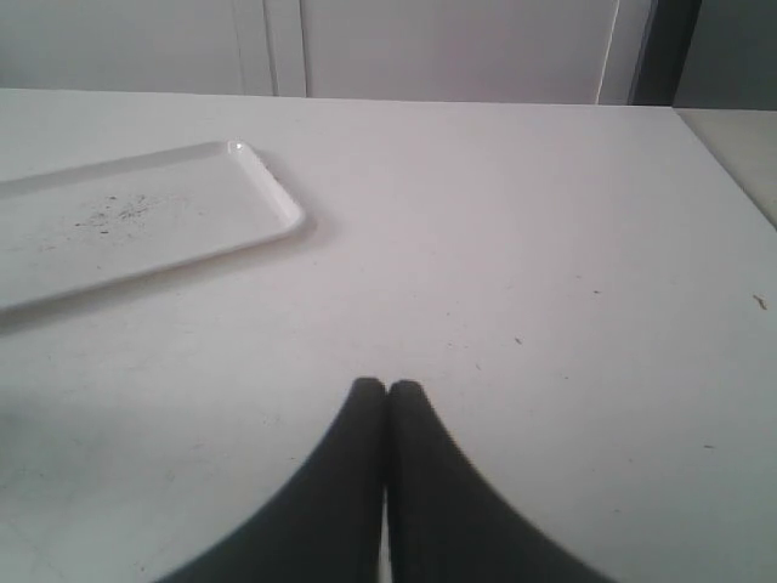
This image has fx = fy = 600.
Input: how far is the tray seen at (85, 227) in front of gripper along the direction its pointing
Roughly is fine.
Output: About 36 centimeters
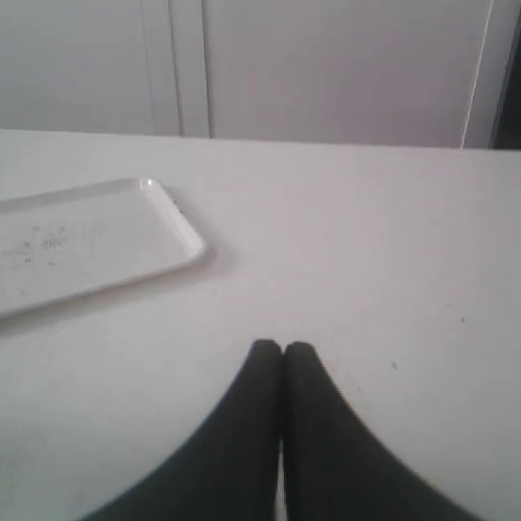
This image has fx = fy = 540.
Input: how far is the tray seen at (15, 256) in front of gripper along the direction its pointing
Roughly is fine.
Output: About 35 centimeters
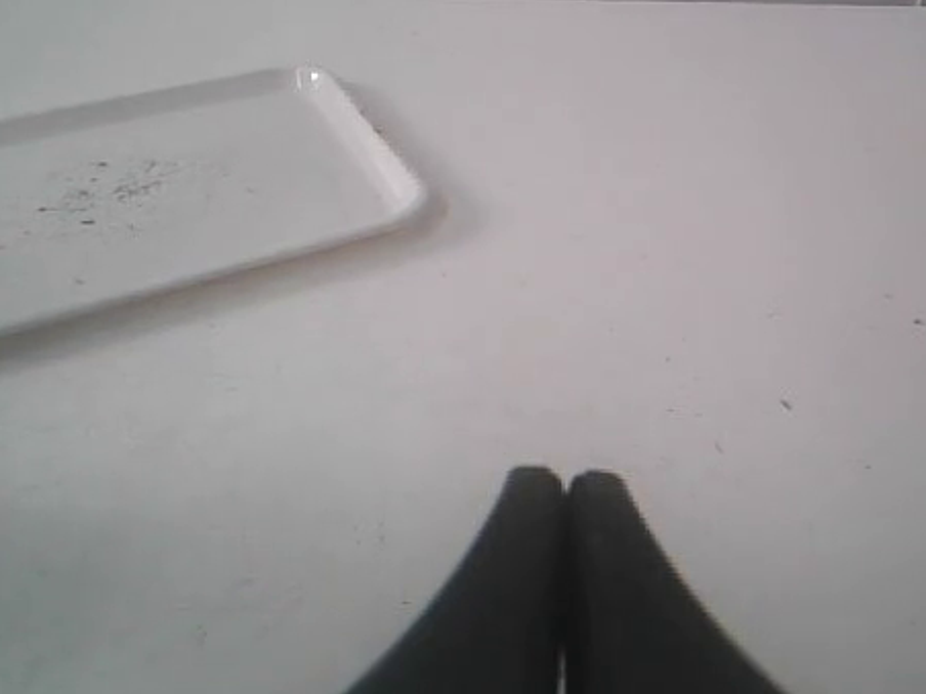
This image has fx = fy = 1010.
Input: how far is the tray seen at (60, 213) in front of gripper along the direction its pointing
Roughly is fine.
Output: About 36 centimeters
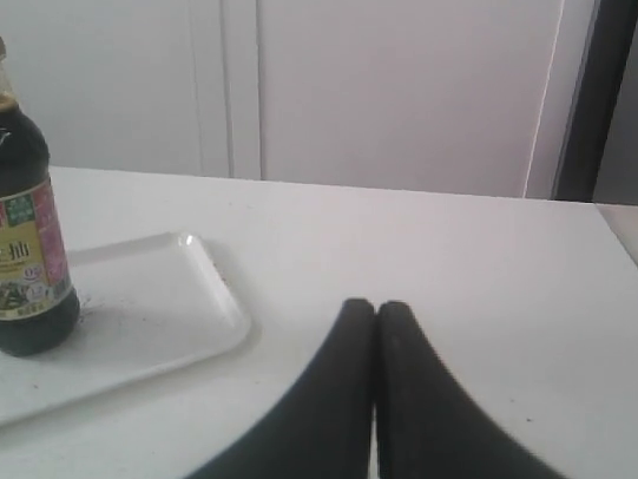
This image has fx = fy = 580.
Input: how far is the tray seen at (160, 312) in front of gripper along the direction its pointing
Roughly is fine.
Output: About 33 centimeters
